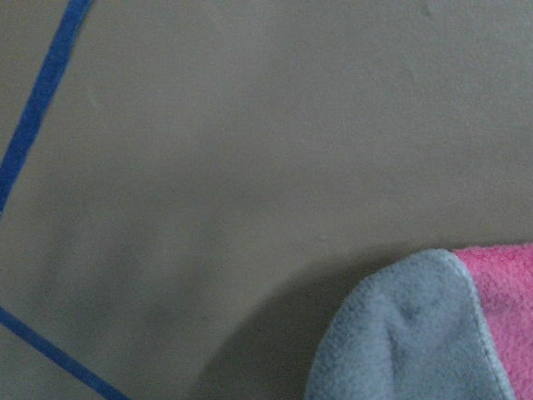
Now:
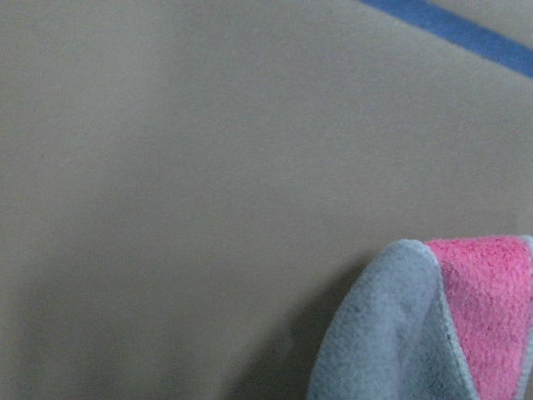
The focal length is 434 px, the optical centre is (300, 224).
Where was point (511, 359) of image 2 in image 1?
moved
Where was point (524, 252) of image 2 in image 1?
moved
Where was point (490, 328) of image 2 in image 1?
moved
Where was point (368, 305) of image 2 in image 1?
moved
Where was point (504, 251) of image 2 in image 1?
moved
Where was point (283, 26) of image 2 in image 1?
out of view
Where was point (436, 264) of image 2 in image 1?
moved
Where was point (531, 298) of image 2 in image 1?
moved
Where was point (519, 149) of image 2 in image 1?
out of view
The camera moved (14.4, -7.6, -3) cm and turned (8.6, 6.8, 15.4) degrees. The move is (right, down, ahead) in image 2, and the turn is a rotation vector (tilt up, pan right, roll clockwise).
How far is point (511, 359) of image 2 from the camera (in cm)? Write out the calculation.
Match in image 1: it moved, so can't triangulate
Depth ≈ 17.1 cm
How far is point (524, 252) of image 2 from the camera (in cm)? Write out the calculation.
Match in image 1: it moved, so can't triangulate
Depth ≈ 16.9 cm
